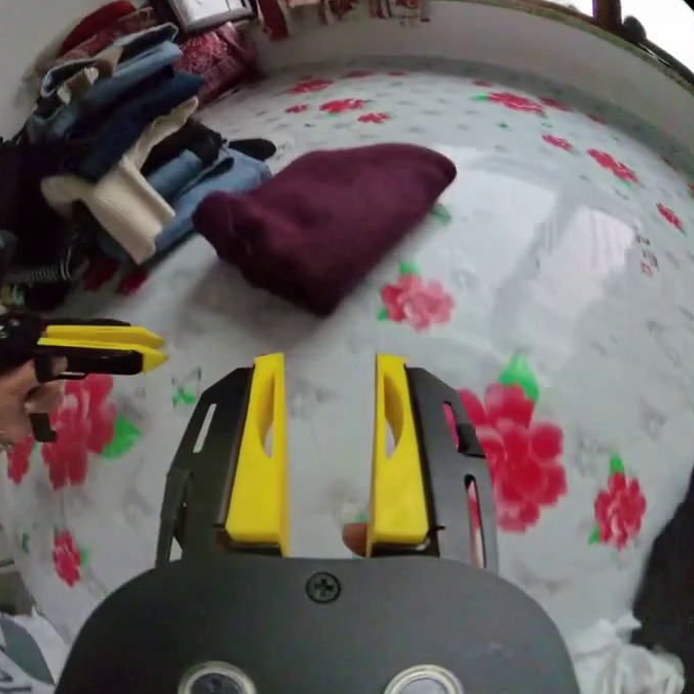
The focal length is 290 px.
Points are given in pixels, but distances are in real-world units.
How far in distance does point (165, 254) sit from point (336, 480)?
0.535 m

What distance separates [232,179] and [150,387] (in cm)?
45.2

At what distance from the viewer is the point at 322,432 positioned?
295 millimetres

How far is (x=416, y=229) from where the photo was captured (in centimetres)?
42.5

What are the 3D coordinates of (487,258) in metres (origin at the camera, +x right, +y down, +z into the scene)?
(0.202, -0.126, 0.383)

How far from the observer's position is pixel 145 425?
0.322 metres

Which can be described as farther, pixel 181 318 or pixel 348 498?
pixel 181 318

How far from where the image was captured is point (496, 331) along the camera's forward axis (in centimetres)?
32.8

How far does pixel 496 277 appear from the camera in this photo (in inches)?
14.37

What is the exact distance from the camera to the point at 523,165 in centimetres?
50.4

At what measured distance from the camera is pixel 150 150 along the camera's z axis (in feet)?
1.212

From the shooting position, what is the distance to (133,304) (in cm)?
44.7

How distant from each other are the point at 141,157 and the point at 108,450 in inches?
18.98

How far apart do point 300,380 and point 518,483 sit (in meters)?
0.261

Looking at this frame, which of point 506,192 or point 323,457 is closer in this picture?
point 323,457

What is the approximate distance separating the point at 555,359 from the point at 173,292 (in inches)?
22.65

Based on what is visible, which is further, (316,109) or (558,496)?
(316,109)

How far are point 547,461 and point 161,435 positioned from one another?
456 mm

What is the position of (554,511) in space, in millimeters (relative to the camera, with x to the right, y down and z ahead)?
(217, 159, 224)

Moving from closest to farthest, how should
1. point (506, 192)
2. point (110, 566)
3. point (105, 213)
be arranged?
point (110, 566) < point (105, 213) < point (506, 192)

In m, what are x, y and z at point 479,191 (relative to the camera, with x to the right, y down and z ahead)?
(0.245, -0.282, 0.462)

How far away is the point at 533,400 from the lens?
28.3 cm

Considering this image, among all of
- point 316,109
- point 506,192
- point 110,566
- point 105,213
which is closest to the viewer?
point 110,566
